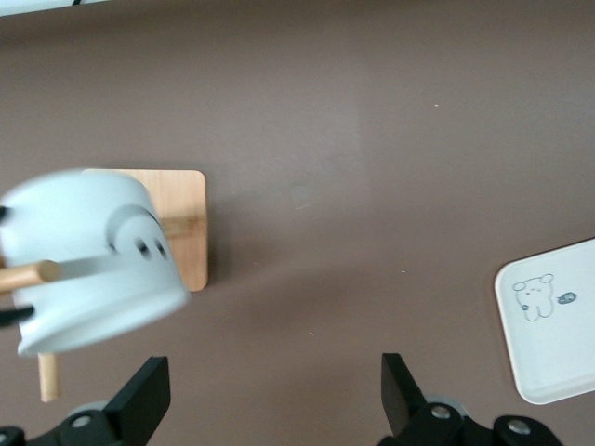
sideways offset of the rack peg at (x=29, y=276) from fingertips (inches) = left by 5
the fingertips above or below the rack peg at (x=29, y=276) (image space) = below
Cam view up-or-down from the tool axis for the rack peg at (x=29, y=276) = up
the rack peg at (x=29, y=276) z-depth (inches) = 6
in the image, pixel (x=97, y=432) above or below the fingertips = below
